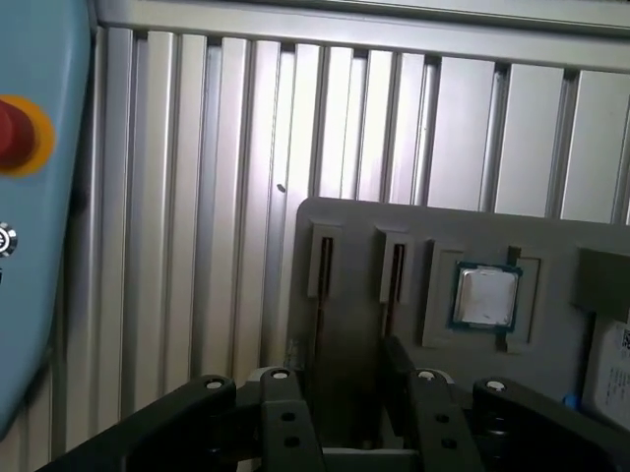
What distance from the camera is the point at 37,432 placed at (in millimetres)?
226

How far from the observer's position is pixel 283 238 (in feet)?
0.71

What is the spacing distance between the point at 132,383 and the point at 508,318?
0.21 meters

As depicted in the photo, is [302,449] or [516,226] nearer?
[302,449]

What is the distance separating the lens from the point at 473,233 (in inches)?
8.31

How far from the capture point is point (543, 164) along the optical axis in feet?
0.71

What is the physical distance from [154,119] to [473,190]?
0.593ft

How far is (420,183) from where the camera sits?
21.7 cm

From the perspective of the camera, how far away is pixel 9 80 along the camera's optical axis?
0.18 meters

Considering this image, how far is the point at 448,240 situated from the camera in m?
0.21

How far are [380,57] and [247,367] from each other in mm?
188

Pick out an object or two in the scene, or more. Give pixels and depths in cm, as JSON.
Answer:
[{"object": "tray", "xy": [355, 236], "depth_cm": 20.9}, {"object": "ram", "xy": [323, 276], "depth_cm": 19.8}, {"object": "square silver processor", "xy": [484, 296], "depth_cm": 20.6}, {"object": "red button", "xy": [15, 132], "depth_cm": 16.3}]

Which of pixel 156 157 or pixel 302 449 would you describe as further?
pixel 156 157

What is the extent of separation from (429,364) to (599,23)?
20.9 cm

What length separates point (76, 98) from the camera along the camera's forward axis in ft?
0.60

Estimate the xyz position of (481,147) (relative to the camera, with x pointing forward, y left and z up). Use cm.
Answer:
(21.6, -9.3, 5.2)

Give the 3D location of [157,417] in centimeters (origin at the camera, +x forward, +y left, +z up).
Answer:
(9.0, 3.7, -4.1)
